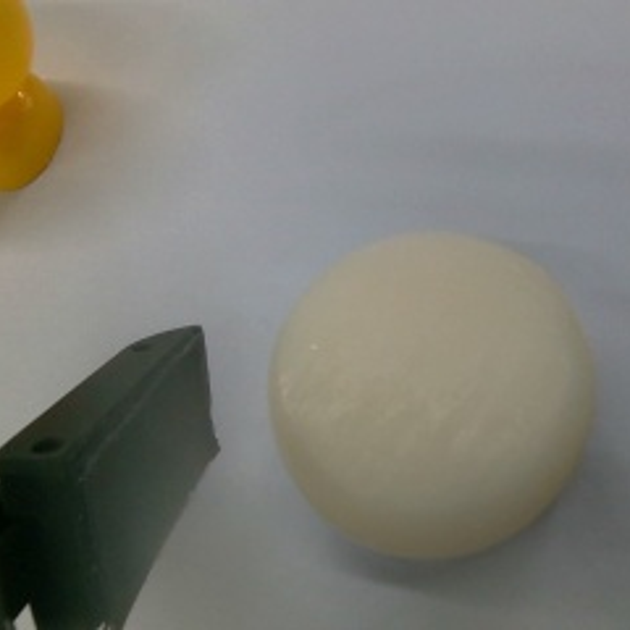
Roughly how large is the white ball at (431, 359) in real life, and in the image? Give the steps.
True size ~ 6.4 cm
Edges: (431, 234), (431, 557)
Size in pixels = 557 - 234 = 323 px
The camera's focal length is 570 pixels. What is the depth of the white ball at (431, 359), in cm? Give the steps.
Distance = focal length * true size / size in pixels = 570 * 6.4 / 323 = 11.3 cm
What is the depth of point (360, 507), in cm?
10.2
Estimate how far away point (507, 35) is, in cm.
19.8
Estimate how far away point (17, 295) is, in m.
0.178
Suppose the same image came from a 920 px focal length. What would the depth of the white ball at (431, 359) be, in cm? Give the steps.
Distance = focal length * true size / size in pixels = 920 * 6.4 / 323 = 18.2 cm
